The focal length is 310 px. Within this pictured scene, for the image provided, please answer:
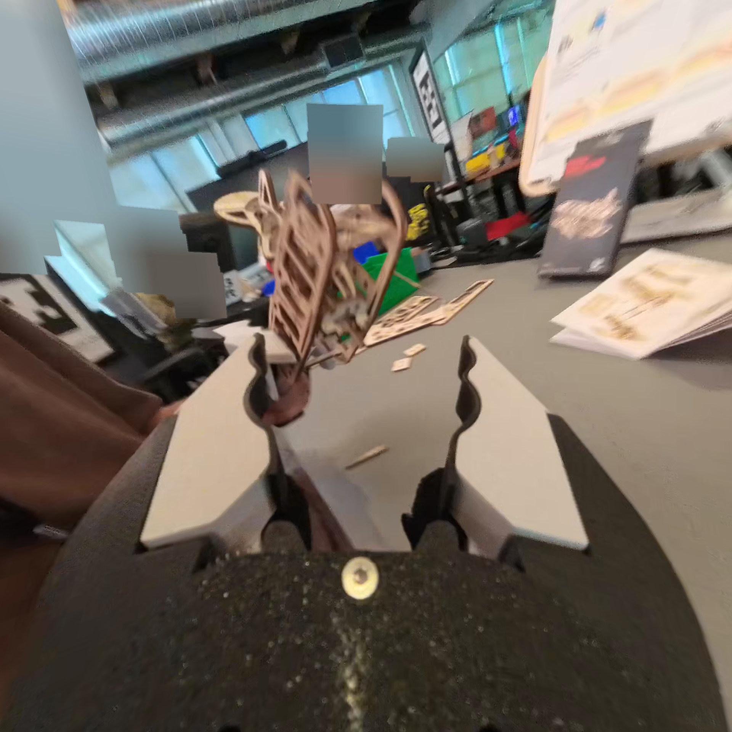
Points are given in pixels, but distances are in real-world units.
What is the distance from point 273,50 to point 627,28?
18.538 ft

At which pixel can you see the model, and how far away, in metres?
(317,277), 0.143 metres

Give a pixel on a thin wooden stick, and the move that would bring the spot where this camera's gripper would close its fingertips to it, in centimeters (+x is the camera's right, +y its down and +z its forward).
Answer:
(366, 456), offset (0.1, 11.5, 18.8)

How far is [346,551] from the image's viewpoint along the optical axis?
0.840ft

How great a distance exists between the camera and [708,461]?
194 millimetres

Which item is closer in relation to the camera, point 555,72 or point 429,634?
point 429,634

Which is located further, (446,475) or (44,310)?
(44,310)

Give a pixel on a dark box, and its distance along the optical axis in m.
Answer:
(589, 206), 0.434 m

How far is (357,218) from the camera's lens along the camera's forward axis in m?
0.133

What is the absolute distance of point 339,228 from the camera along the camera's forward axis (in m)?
0.131

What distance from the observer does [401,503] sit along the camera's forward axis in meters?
0.270

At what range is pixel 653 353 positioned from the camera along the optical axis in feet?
0.929

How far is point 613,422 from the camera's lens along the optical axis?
9.62 inches

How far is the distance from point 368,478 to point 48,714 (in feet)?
0.934

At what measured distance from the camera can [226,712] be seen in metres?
0.038

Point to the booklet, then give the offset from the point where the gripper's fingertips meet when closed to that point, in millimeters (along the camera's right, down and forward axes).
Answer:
(654, 309), offset (297, -43, 164)

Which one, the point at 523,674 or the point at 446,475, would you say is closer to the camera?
the point at 523,674

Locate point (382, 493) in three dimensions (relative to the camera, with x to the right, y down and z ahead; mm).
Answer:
(16, 120, 289)

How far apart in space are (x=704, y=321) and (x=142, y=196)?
19.221ft

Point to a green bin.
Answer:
[396,281]

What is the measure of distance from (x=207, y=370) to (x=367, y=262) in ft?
4.001

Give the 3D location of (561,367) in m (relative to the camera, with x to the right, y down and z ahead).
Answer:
(0.205, 0.001, 0.322)
